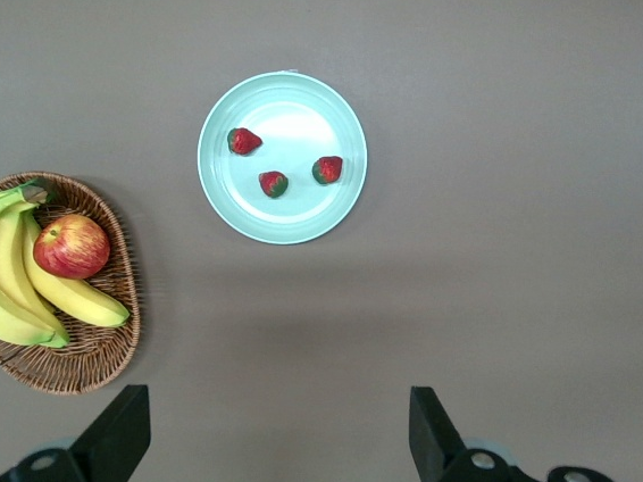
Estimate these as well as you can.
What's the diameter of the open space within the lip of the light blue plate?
19 centimetres.
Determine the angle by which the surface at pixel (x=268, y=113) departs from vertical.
87 deg.
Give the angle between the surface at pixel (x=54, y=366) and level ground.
31 deg.
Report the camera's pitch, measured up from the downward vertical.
9 deg.
